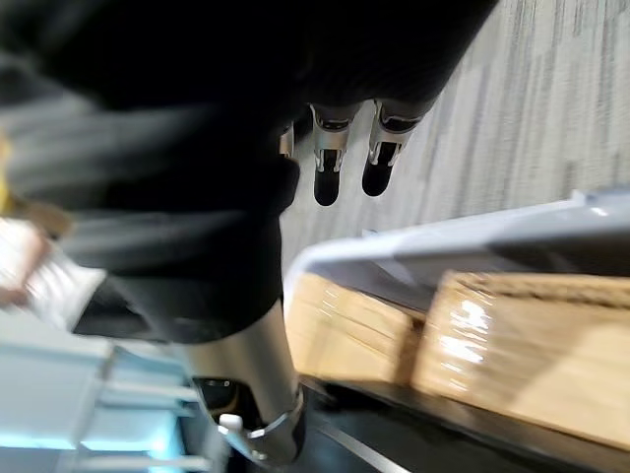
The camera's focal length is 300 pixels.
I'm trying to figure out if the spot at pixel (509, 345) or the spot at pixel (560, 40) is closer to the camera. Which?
The spot at pixel (509, 345).
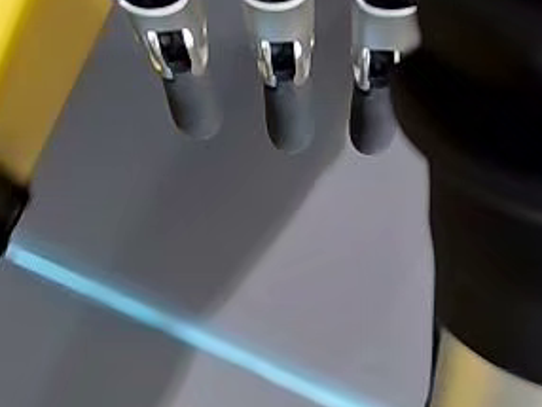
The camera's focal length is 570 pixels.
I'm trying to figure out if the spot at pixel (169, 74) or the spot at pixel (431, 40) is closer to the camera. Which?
The spot at pixel (431, 40).
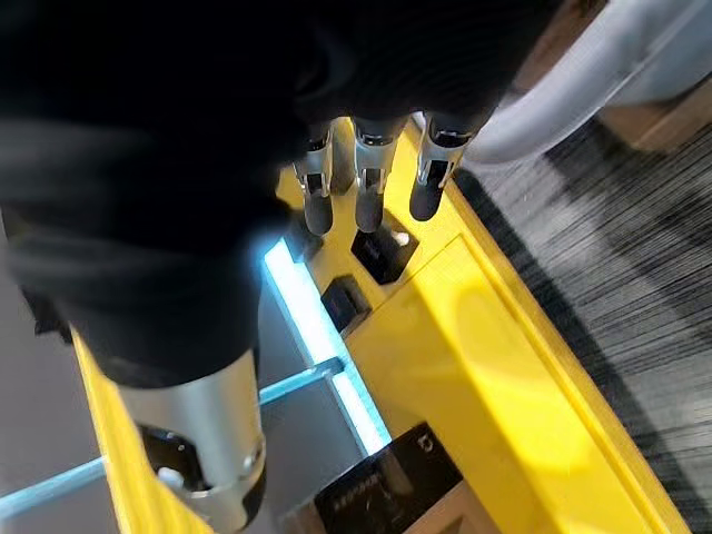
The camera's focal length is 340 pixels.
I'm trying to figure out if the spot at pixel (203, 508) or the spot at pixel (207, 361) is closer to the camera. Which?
The spot at pixel (207, 361).
